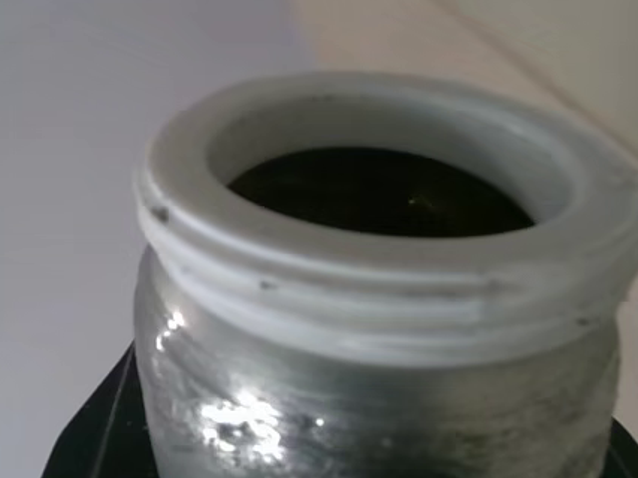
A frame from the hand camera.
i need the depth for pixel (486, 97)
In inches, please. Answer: 2.6 in or so.
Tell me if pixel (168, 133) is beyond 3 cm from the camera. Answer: yes
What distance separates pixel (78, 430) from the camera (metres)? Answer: Around 0.061 m.
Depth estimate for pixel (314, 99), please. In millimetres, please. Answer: Around 65 mm.
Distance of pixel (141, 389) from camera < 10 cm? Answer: yes
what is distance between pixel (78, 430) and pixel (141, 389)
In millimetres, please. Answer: The distance is about 8 mm.
